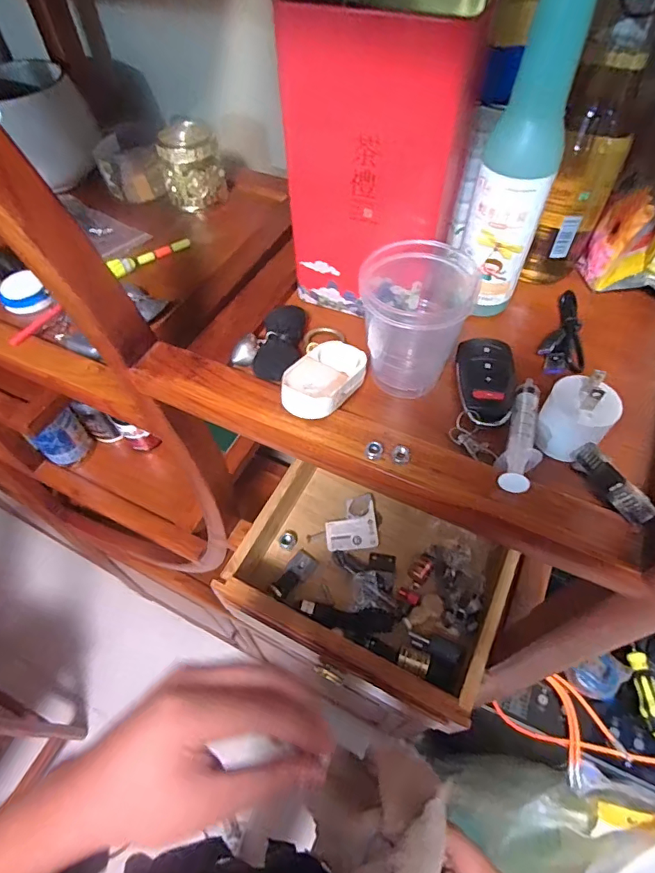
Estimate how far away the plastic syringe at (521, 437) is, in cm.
26.4
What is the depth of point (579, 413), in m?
0.237
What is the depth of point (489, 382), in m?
0.284
